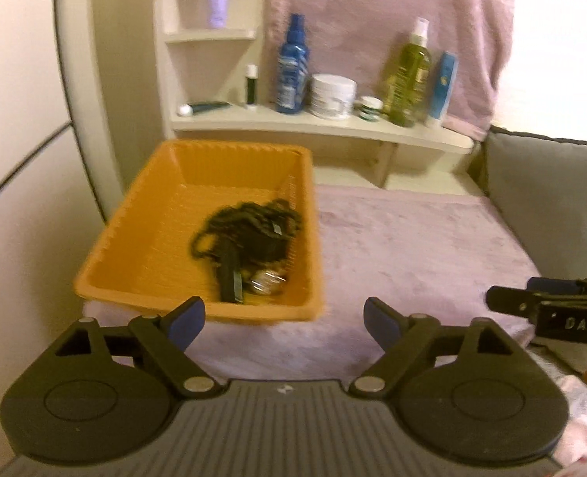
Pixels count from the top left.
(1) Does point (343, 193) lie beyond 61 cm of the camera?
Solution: No.
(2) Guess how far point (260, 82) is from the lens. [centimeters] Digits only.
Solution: 41.4
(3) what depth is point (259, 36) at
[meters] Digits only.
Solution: 0.373
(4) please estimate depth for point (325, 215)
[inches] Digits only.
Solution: 15.8
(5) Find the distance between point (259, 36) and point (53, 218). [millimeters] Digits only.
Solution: 472
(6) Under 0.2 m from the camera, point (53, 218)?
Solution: No.
